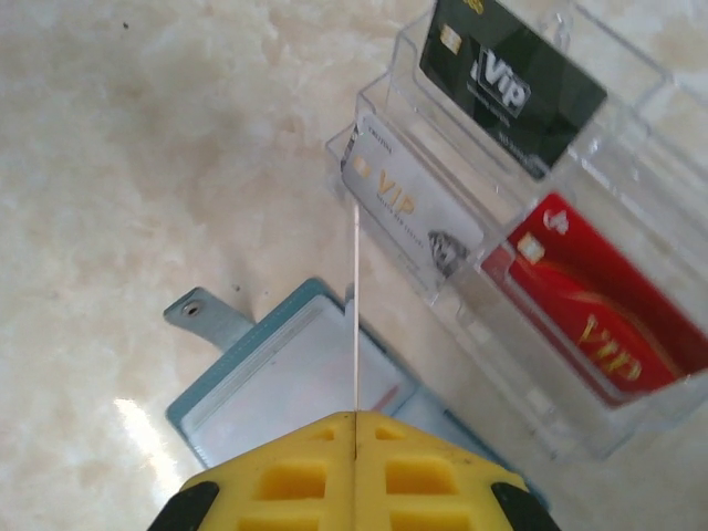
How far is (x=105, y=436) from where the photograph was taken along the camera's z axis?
22.0cm

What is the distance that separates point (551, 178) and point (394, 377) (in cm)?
11.8

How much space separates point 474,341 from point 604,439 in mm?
76

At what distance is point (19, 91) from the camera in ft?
0.974

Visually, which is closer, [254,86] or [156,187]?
[156,187]

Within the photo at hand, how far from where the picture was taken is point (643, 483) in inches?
7.91

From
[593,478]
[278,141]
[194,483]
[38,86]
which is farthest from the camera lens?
[38,86]

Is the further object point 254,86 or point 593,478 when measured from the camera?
point 254,86

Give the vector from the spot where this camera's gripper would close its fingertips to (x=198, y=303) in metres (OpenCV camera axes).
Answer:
(-0.071, -0.020, 0.102)

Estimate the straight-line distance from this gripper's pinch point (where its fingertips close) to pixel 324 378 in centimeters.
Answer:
12.3

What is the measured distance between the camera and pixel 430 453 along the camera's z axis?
7.2cm

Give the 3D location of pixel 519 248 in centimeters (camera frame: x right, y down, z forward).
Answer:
(7.3, -1.0, 19.3)

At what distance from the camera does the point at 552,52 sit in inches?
6.50

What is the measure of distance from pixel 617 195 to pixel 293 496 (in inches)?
9.97

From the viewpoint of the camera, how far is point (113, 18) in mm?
315

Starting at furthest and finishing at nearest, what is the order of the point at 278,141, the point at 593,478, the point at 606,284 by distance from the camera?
the point at 278,141 > the point at 593,478 > the point at 606,284

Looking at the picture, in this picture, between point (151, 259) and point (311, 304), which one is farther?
point (151, 259)

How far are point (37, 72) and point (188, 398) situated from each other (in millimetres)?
260

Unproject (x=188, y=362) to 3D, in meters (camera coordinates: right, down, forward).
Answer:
(-0.088, 0.049, 0.230)

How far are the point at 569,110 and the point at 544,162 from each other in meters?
0.027

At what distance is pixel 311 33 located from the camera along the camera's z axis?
0.987ft

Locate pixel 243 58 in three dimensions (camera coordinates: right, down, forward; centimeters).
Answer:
(-7.6, -14.6, 29.7)

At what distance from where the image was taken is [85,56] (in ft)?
0.998

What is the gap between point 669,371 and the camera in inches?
6.48

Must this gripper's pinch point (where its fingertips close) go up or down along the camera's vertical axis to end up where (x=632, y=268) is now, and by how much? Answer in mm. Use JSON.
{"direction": "up", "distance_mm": 36}

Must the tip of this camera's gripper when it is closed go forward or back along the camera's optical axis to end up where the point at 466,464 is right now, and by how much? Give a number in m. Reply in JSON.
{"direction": "back", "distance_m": 0.024}

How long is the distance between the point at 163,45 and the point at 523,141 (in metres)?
0.258
